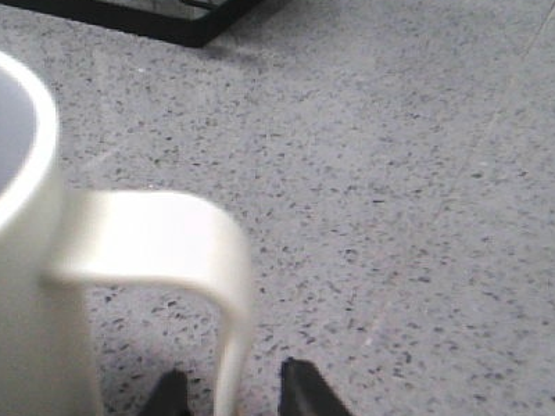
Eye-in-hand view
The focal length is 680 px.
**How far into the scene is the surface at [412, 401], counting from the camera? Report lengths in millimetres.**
Estimated at 172 millimetres.

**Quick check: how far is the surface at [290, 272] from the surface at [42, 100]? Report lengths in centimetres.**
Best guess: 14 centimetres.

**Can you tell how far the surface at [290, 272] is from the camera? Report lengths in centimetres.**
Around 21 centimetres.

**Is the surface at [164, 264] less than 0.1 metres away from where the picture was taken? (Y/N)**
Y.

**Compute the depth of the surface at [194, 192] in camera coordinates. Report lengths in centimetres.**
Looks like 24 centimetres.

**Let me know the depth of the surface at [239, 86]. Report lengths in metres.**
That's 0.31 metres.

